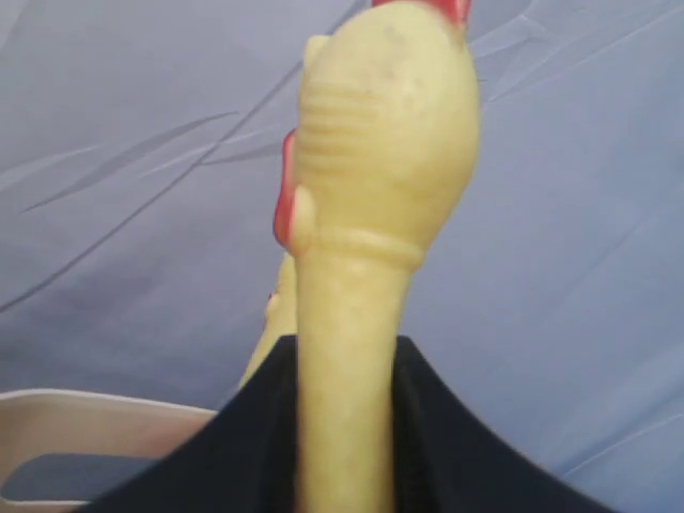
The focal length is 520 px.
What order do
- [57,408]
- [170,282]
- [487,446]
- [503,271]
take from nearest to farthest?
[487,446] → [57,408] → [170,282] → [503,271]

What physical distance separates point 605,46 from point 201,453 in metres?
0.42

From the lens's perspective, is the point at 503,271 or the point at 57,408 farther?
the point at 503,271

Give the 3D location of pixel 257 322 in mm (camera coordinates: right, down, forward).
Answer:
(-67, 72, 424)

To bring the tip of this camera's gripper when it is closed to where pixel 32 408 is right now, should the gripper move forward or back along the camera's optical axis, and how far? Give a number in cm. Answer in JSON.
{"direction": "forward", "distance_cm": 4.6}

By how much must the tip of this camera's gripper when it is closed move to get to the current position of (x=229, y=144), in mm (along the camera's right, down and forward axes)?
(-72, -88, 214)

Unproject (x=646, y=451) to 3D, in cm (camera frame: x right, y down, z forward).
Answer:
(48.7, 34.9, 84.8)

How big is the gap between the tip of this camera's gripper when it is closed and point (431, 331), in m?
0.40

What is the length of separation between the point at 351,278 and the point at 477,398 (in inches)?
21.69

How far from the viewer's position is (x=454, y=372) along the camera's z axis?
1.824ft

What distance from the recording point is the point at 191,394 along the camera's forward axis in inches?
17.45

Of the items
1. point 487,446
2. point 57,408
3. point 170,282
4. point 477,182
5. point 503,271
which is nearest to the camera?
point 487,446

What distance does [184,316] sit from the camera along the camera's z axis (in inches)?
15.59

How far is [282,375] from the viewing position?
9.4 centimetres

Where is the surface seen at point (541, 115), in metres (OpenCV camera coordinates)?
(0.154, -0.090, 0.408)

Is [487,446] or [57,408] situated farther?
[57,408]

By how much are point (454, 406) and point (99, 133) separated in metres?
0.28

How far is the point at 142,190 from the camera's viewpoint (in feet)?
1.08

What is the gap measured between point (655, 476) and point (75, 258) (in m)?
1.01

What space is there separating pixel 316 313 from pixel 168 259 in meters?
0.29

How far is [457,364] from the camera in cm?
55.1

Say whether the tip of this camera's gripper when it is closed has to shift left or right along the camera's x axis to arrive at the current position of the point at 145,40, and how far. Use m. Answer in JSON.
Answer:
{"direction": "left", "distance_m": 0.106}

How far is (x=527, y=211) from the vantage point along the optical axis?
1.509ft

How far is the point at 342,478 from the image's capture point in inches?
3.75

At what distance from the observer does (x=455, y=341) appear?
0.53m

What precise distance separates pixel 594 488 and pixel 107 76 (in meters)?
0.93

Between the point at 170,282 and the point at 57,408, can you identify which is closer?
the point at 57,408
